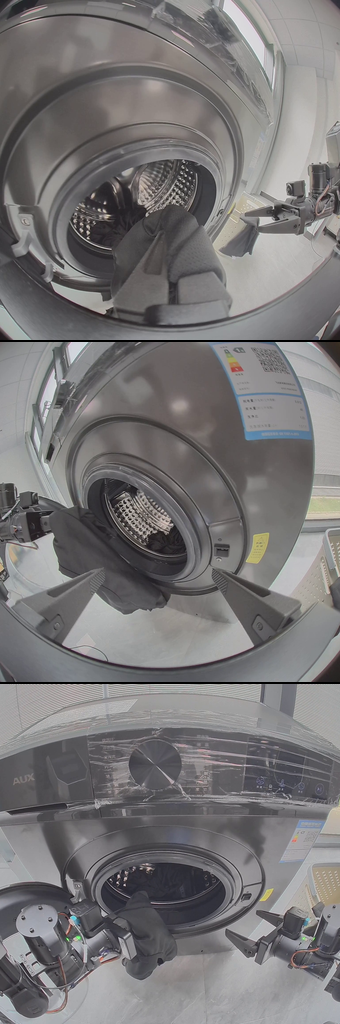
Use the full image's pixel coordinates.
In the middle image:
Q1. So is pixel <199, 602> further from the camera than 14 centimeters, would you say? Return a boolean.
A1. True

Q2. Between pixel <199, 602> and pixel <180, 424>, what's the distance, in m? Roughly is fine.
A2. That's roughly 0.39 meters.

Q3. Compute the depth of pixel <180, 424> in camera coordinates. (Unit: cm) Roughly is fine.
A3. 9 centimeters, roughly.

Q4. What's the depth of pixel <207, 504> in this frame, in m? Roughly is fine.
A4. Roughly 0.13 meters.

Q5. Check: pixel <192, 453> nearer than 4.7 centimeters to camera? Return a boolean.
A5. False

